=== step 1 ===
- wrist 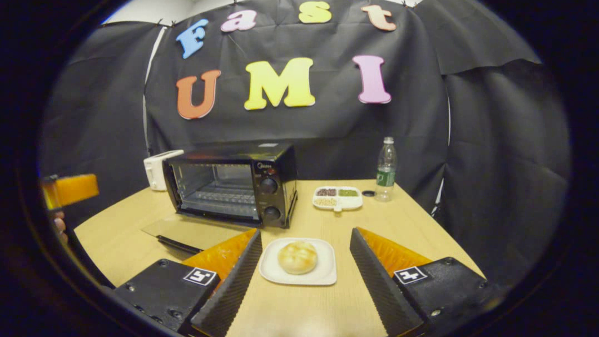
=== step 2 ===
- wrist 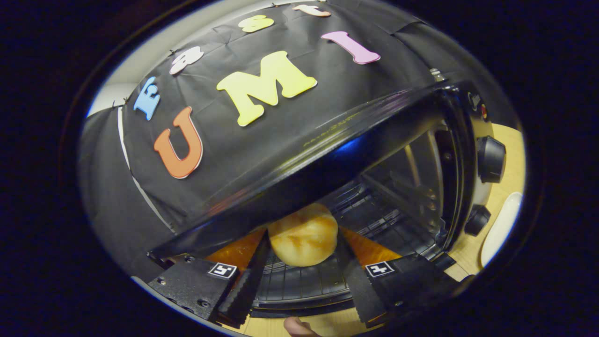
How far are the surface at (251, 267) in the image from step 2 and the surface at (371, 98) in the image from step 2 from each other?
roughly 25.1 inches
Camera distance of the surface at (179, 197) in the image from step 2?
It's 20.8 inches away.
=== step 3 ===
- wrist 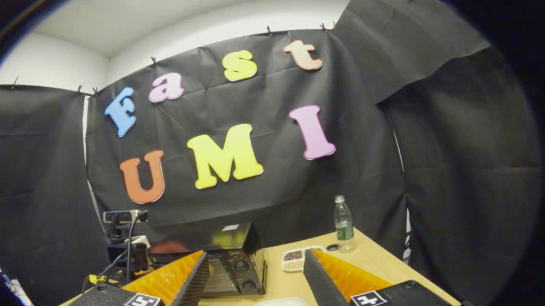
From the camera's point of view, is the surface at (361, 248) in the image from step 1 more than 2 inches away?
Yes.
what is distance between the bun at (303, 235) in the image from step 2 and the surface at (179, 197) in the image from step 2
About 28.5 inches, straight-line.
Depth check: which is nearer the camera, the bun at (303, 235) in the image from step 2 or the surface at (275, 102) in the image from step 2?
The bun at (303, 235) in the image from step 2 is closer.
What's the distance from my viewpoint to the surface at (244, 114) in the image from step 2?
It's 19.2 inches away.
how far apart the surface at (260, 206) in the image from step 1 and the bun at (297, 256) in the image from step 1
approx 6.5 inches
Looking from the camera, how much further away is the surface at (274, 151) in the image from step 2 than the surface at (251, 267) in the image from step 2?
Roughly 17.5 inches.
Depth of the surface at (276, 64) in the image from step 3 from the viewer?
It's about 40.3 inches away.
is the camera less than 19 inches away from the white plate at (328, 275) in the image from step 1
Yes.
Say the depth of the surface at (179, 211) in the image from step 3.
Looks like 33.7 inches.
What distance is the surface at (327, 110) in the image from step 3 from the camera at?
37.7 inches from the camera.
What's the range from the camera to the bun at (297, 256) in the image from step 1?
I'd estimate 10.8 inches.
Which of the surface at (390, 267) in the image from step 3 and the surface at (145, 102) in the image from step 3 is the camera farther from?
The surface at (145, 102) in the image from step 3, I'd say.
